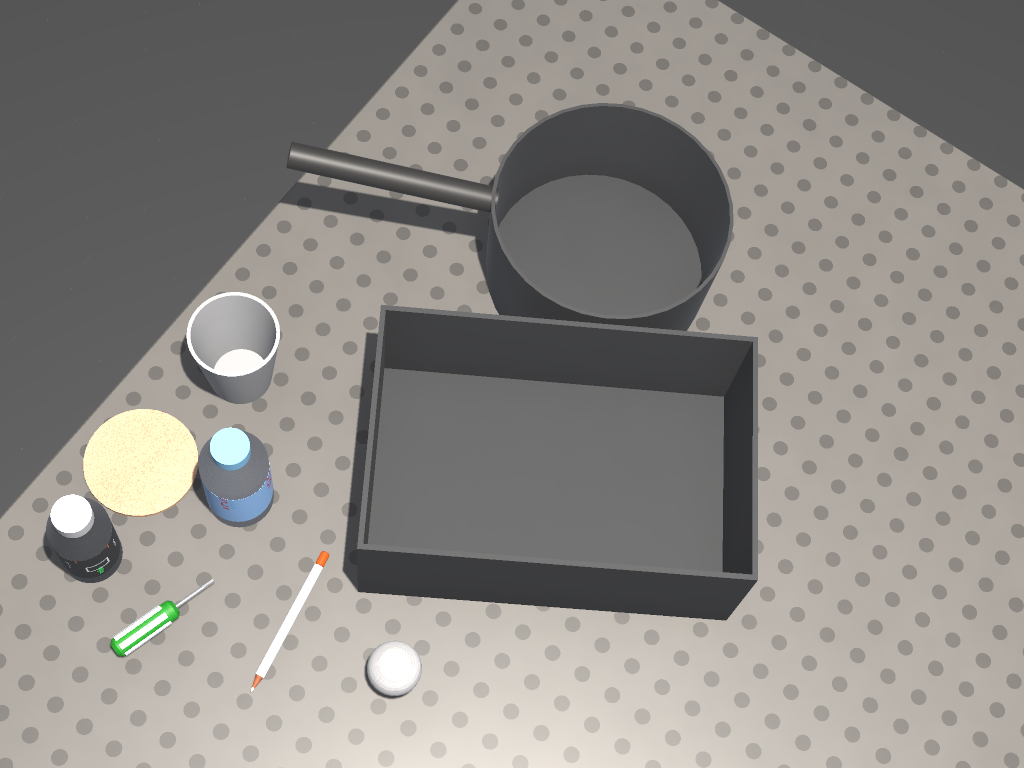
Q: What's the camera depth reading for the pen at (290, 618)?
Options: 4.4 feet | 7.1 feet
A: 4.4 feet
Q: i need the depth for the ball at (394, 668)
Options: 7.7 feet | 4.2 feet
A: 4.2 feet
Q: What is the true 3D distance from the pen at (290, 618) to the coaster at (141, 463)?
Options: 0.6 feet | 0.4 feet
A: 0.6 feet
Q: What distance separates the coaster at (141, 463) from the camera?
Options: 8.8 feet | 4.5 feet
A: 4.5 feet
